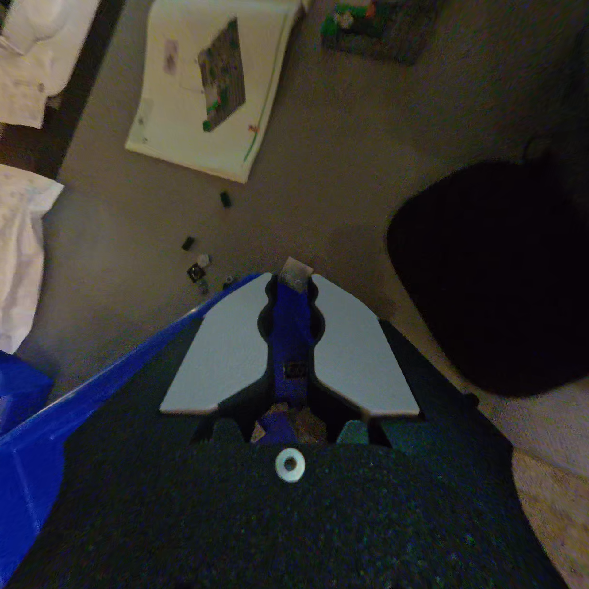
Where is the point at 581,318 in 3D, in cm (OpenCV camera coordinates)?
(21.1, 1.8, 18.2)

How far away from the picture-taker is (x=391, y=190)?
235 millimetres

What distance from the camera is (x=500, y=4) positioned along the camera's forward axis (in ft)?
0.73

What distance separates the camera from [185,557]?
0.04 meters

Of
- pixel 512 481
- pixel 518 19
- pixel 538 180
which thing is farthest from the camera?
pixel 518 19

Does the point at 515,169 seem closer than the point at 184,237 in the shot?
Yes

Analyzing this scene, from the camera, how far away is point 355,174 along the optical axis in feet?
0.80

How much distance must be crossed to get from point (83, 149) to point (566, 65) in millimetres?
521

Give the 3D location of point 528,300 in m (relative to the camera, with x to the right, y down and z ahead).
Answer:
(0.180, 0.004, 0.190)

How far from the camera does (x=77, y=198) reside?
12.72 inches

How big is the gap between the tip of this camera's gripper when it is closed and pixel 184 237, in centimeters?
19.6

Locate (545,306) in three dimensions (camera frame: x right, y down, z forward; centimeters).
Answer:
(19.0, 0.9, 18.7)

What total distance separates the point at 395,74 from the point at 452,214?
0.508 ft

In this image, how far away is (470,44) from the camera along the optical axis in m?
0.23

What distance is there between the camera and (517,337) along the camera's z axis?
0.19 metres

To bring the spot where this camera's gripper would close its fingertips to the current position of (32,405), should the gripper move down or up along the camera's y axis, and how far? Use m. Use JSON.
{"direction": "down", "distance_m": 0.139}

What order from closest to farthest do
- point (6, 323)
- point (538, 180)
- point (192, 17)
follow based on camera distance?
point (538, 180) < point (192, 17) < point (6, 323)

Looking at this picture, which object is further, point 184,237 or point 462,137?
point 184,237

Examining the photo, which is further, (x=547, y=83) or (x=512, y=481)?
(x=547, y=83)

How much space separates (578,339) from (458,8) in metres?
0.31

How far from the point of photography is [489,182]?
0.20m

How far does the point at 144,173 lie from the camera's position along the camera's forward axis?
0.990 feet

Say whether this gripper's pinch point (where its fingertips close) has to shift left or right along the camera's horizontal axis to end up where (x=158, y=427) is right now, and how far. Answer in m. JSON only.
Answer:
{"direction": "left", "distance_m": 0.031}

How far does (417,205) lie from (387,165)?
5.2cm

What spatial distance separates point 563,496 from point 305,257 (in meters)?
0.44

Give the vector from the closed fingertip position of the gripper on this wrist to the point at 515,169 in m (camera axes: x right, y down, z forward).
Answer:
(0.180, -0.092, 0.057)

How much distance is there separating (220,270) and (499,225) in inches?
10.15
